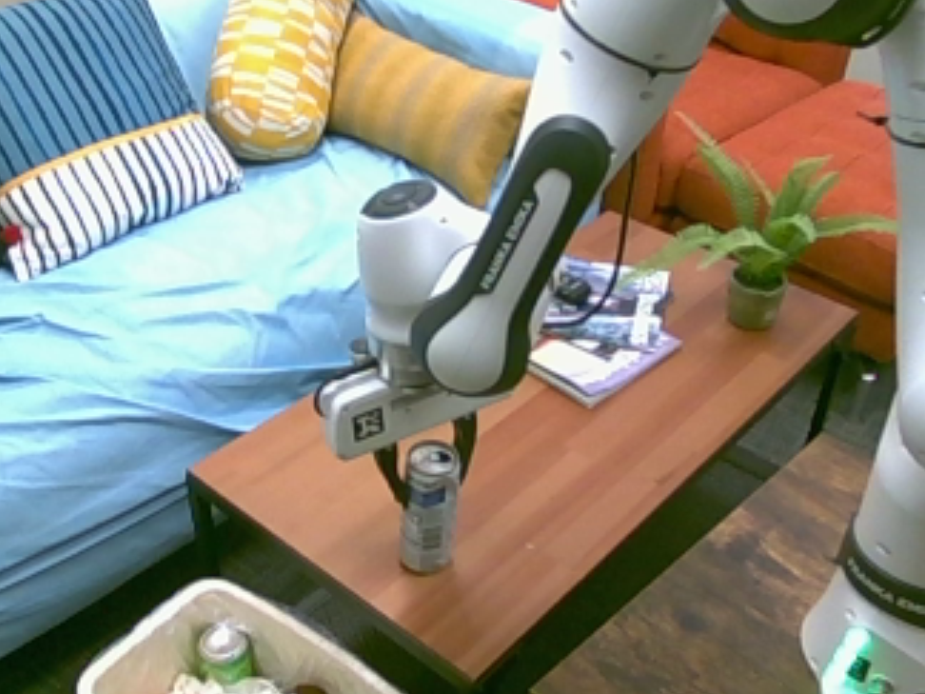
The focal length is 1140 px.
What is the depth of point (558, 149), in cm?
81.0
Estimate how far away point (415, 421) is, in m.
1.10
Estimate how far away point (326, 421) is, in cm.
107.0
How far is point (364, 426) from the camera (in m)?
1.07
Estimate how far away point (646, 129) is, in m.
0.83
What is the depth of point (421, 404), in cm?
108.9
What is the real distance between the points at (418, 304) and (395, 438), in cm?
16.4
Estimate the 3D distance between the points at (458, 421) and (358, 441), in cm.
11.4
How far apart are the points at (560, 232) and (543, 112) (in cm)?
8.8
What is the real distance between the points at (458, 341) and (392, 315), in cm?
12.7
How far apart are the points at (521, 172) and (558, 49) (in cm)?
9.1
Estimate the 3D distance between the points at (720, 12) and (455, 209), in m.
0.28
